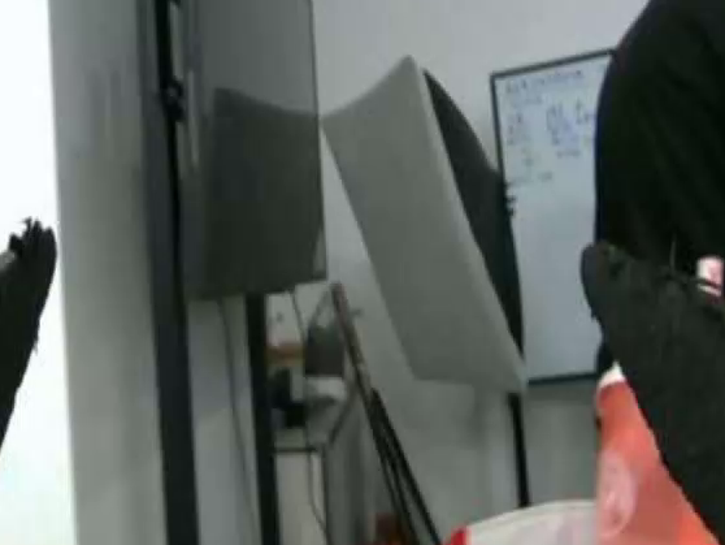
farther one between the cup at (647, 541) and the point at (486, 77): point at (486, 77)
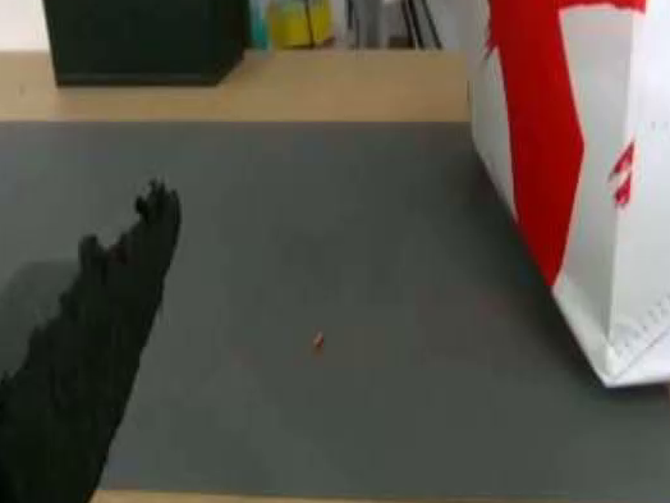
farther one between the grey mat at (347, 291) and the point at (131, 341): grey mat at (347, 291)
